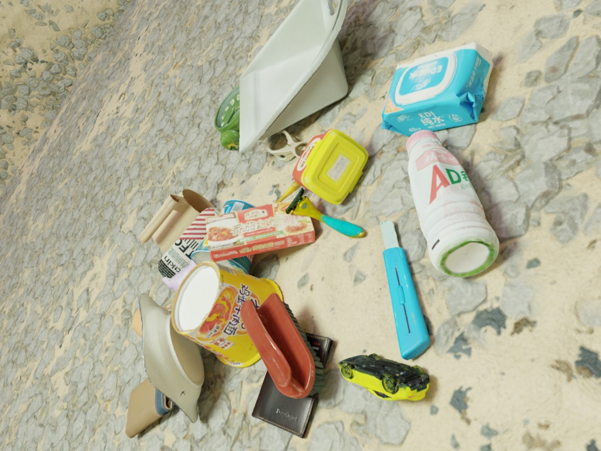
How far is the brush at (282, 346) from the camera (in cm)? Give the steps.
Opposite edges: (248, 300), (302, 398)
Physical size across the view ≈ 13.6 cm
Size in the image = sqrt((302 - 248)^2 + (398 - 300)^2) = 112 px
Focal length ≈ 570 px
Distance = focal length * physical size / size in the image = 570 * 13.6 / 112 = 69.2 cm
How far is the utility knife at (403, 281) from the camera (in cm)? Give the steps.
Opposite edges: (389, 220), (417, 357)
Physical size across the view ≈ 16.1 cm
Size in the image = sqrt((417 - 389)^2 + (357 - 220)^2) = 140 px
Distance = focal length * physical size / size in the image = 570 * 16.1 / 140 = 65.5 cm
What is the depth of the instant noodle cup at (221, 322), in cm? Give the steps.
Opposite edges: (172, 322), (260, 357)
Physical size across the view ≈ 13.6 cm
Size in the image = sqrt((260 - 172)^2 + (357 - 322)^2) = 95 px
Distance = focal length * physical size / size in the image = 570 * 13.6 / 95 = 81.6 cm
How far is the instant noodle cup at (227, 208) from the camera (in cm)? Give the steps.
Opposite edges: (238, 200), (238, 270)
Physical size across the view ≈ 11.2 cm
Size in the image = 270 - 200 = 70 px
Distance = focal length * physical size / size in the image = 570 * 11.2 / 70 = 91.2 cm
